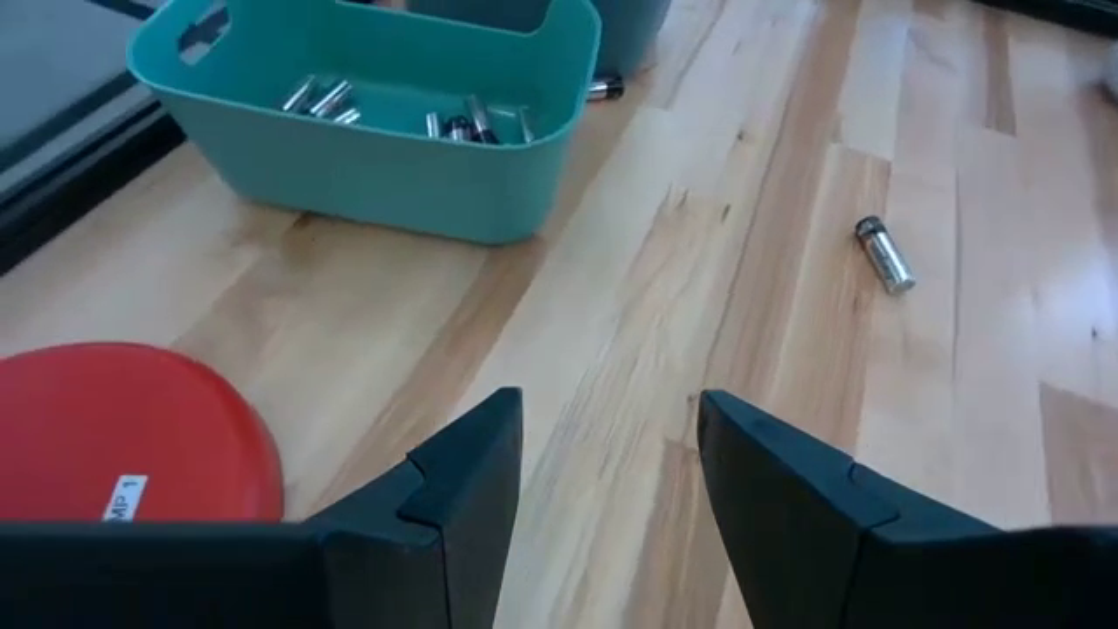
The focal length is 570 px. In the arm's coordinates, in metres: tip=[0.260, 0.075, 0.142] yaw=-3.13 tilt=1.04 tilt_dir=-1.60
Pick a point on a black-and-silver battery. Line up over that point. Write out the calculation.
Black-and-silver battery: pixel (870, 233)
Where the gripper would land: (569, 599)
Gap right in the image ≈ 0.176 m
Gap up in the image ≈ 0.194 m
Image right, in the arm's axes = (cos(yaw), sin(yaw)) = (cos(-3.13), sin(-3.13)) = (-1.000, -0.012)
Image up, in the arm's axes = (-sin(yaw), cos(yaw)) = (0.012, -1.000)
Move = gap right · image right + gap up · image up = 0.176 · (-1.000, -0.012) + 0.194 · (0.012, -1.000) = (-0.174, -0.196) m
New position = tip + move = (0.260, 0.075) + (-0.174, -0.196) = (0.086, -0.121) m
Distance to move = √((-0.174)² + (-0.196)²) = 0.262 m
Lined up before the move (within 0.02 m)? 0.262 ≥ 0.02, so no
